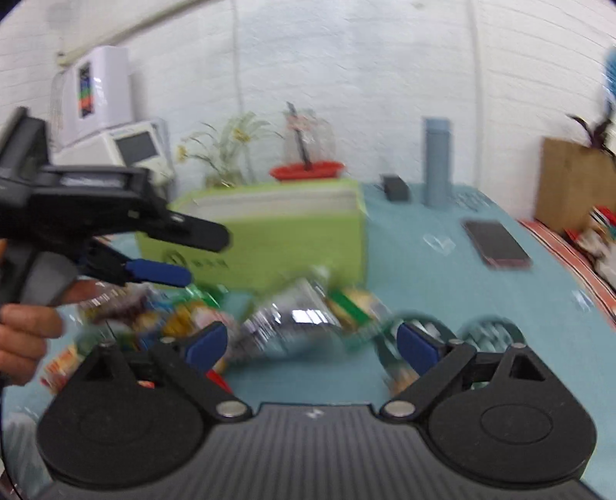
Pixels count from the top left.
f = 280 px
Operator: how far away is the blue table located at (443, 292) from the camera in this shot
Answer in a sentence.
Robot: I'd estimate 29.8 centimeters.
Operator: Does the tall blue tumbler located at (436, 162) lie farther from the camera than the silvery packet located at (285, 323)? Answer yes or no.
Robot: Yes.
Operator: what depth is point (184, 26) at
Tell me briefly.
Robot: Approximately 62.3 centimeters.
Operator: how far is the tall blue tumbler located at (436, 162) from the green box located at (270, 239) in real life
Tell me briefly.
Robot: Around 40.0 centimeters.
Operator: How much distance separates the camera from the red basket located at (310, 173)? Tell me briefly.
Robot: 62.2 centimeters, roughly.
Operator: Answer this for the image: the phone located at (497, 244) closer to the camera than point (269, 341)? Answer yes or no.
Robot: No.
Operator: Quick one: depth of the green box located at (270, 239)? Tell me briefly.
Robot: Around 29.4 centimeters.
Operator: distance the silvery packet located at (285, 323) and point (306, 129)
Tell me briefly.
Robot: Best guess: 58.4 centimeters.
